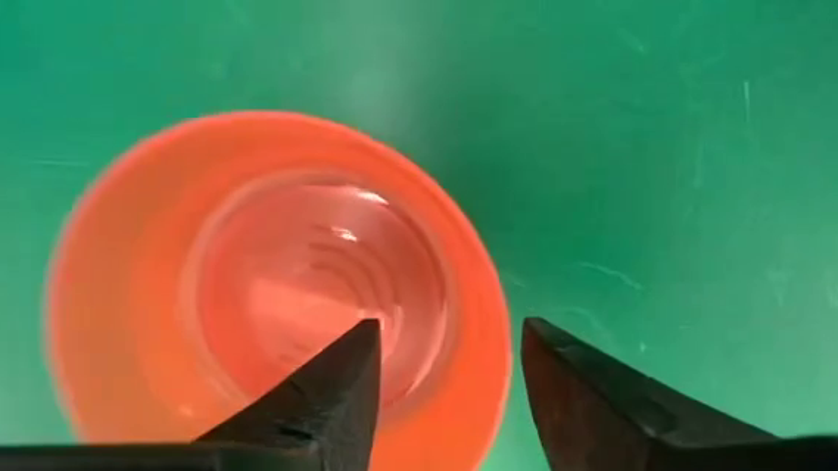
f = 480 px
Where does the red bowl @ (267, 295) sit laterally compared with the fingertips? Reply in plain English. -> The side-to-side move that centers the gripper on the red bowl @ (267, 295) is 6.0 centimeters to the left.
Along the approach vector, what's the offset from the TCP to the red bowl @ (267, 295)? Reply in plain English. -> In the pointing direction, the distance still to close between the jaws and the red bowl @ (267, 295) is 4.5 centimeters.
